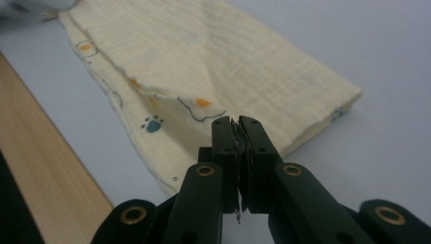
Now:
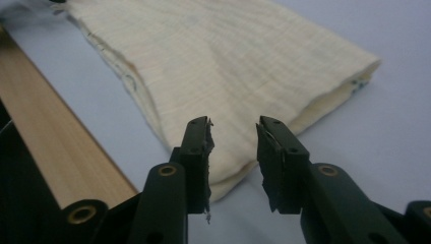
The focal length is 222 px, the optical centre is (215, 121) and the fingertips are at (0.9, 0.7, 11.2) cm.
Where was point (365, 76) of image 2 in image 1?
[347, 106]
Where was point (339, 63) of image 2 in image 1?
[328, 91]
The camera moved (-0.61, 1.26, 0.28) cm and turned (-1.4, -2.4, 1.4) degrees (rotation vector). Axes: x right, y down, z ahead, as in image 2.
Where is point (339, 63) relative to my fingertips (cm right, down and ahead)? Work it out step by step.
Same point in image 1: (328, 91)
Lens distortion: too large to triangulate
Depth by eye ≈ 17.9 cm
Right of the camera ≈ 10.1 cm
Down from the camera ≈ -4.8 cm
From the fingertips = (right, down, depth) - fingertips = (10.1, -4.8, 17.9) - (0.9, 0.7, 11.2) = (9.2, -5.5, 6.7) cm
Is that point where the fingertips would close? no
